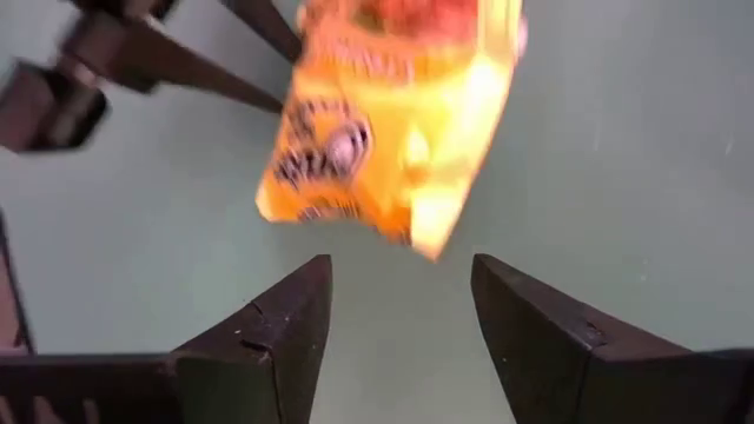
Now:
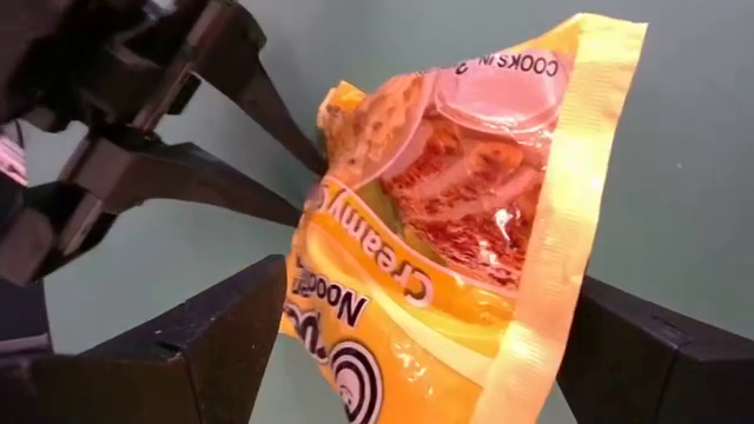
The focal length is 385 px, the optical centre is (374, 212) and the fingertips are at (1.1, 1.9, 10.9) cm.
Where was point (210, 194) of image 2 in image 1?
[207, 84]
